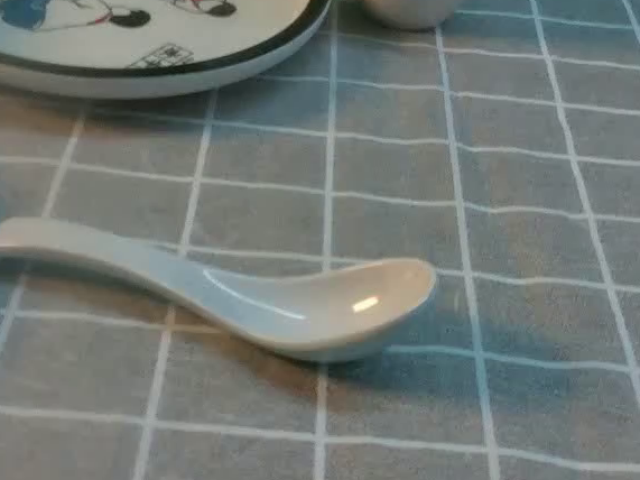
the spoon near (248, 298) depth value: 30.8 cm
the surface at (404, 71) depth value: 43.7 cm
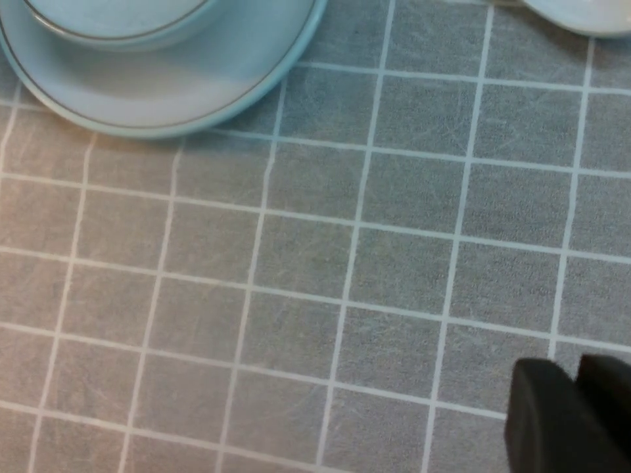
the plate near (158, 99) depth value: 30.6 cm
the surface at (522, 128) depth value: 27.7 cm
